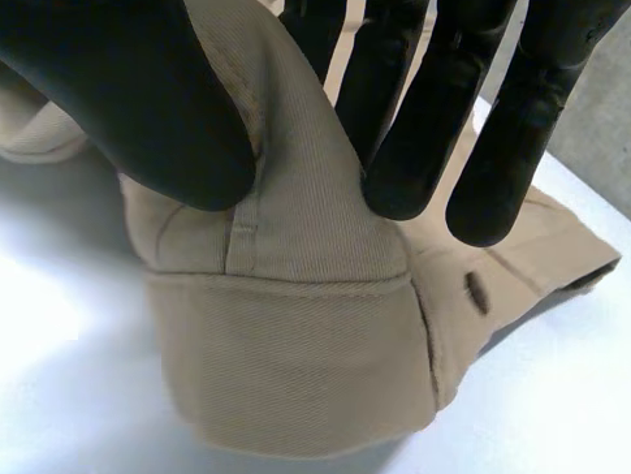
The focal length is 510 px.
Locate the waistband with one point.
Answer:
(289, 353)

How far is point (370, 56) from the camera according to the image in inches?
5.40

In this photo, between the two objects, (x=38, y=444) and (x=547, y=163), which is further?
(x=547, y=163)

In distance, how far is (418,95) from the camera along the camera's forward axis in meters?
0.120

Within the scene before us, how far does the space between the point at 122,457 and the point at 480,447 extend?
0.470 ft

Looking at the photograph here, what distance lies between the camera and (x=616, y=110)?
579 mm

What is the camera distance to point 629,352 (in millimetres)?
339

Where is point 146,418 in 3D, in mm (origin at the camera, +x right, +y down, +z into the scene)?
(-54, 58, 164)

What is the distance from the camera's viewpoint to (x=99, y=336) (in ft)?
0.582

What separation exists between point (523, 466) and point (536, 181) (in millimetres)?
364

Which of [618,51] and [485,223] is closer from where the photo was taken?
[485,223]

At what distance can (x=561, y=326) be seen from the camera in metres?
0.317

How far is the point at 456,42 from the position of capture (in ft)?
0.395

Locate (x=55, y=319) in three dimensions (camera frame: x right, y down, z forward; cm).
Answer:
(-8.9, 2.8, 17.5)

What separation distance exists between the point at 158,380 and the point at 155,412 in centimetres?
1.1

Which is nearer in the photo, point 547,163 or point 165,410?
point 165,410

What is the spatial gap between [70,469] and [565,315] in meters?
0.296

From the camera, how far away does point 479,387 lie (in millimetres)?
241
